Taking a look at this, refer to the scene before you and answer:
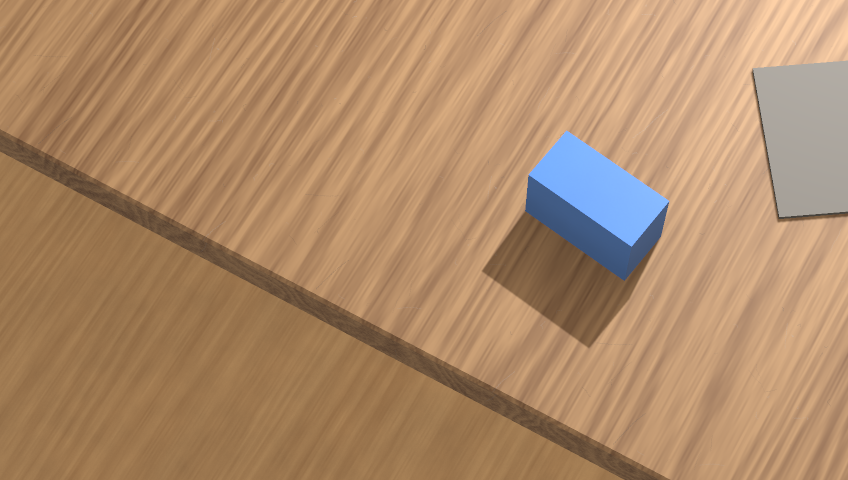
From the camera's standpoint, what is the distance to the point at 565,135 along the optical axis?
1.056 meters

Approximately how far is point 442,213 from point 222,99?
13.8cm

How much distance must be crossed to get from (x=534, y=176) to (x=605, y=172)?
0.119ft

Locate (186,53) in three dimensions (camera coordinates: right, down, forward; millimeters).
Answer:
(-131, -103, 1127)

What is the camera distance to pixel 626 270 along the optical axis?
1.056 m

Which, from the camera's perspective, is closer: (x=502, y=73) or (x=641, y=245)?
(x=641, y=245)

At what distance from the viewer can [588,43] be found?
3.702ft

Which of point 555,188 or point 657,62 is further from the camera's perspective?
point 657,62

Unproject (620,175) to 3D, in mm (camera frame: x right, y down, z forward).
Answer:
(100, -33, 1046)

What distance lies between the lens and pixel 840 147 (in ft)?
3.601

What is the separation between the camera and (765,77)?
1.116 metres

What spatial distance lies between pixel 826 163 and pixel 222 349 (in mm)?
744

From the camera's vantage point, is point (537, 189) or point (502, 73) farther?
point (502, 73)

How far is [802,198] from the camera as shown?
1.085 metres

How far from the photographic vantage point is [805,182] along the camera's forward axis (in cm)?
108.9

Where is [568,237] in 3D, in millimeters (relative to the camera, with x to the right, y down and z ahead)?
(76, -1, 1074)

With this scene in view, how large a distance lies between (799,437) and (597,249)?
0.459 feet

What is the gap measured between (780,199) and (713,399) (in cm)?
11.9

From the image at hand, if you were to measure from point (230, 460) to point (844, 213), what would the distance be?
0.731 meters

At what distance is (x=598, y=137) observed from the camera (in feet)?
3.621

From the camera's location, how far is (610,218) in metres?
1.036
